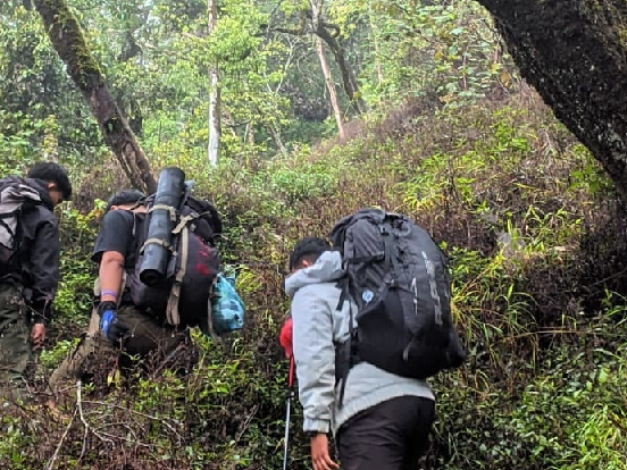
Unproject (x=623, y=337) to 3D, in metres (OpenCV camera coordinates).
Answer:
(1.90, 0.65, 5.44)

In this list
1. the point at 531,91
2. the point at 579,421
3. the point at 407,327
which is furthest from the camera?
the point at 531,91

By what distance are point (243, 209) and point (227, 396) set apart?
4.45 meters

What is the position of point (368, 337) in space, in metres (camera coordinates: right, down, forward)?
(0.25, 0.49, 3.93)

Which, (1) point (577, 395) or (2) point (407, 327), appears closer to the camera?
(2) point (407, 327)

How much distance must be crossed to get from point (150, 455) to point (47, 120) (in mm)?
9362

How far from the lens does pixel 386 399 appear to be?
152 inches

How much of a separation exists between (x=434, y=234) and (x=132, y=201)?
2.77 metres

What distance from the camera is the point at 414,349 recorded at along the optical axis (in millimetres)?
3855

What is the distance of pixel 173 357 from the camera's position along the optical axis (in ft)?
17.3

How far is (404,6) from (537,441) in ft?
29.3

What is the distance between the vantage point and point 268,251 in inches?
297

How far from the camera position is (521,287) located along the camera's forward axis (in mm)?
6063

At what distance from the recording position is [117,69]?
54.2 ft

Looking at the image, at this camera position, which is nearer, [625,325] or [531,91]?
[625,325]

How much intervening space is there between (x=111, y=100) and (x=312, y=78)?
925 inches

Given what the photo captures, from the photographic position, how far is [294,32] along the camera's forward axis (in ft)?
64.8

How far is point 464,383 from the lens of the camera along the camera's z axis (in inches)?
205

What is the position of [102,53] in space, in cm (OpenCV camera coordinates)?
(-407, -350, 1576)

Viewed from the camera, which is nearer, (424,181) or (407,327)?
(407,327)

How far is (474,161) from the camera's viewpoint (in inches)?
350

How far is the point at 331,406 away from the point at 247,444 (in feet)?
4.25

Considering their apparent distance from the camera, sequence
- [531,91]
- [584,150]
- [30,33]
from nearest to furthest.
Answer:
[584,150], [531,91], [30,33]
